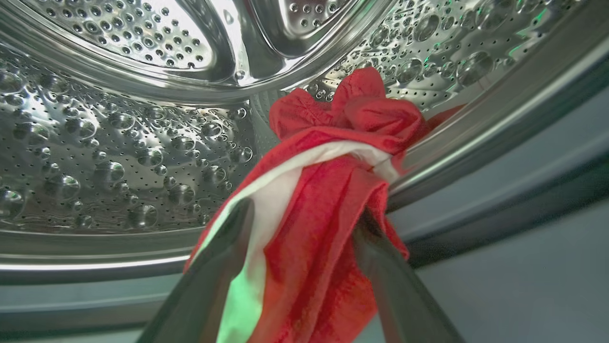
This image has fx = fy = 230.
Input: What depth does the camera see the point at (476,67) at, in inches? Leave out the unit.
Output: 8.7
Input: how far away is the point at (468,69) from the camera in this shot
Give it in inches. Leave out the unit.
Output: 9.0
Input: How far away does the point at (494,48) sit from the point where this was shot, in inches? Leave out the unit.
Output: 8.1
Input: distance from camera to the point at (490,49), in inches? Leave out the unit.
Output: 8.2
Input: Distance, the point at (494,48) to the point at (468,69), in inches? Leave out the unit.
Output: 1.1
